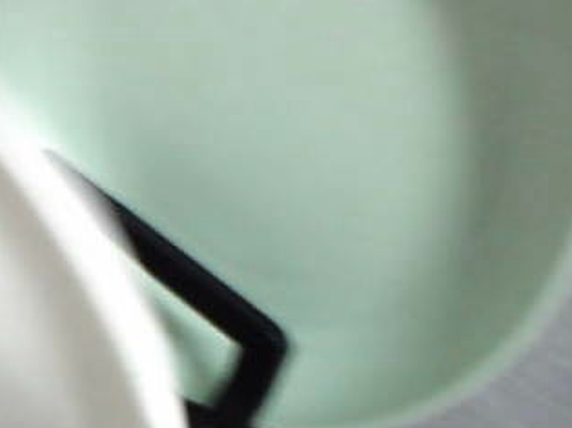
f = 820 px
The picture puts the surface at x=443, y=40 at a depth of 8.8 inches.
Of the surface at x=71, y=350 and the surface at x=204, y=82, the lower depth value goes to the surface at x=71, y=350.
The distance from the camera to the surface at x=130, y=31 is 11.1 inches.
